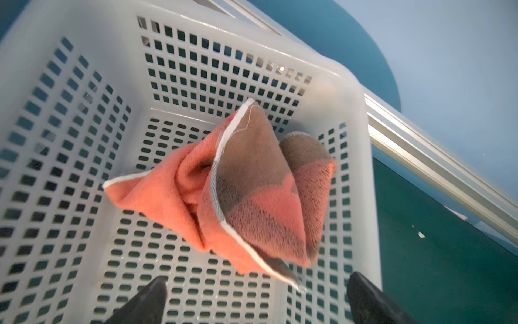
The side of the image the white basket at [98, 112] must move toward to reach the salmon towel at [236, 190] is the right.
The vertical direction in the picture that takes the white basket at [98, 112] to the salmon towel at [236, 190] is down.
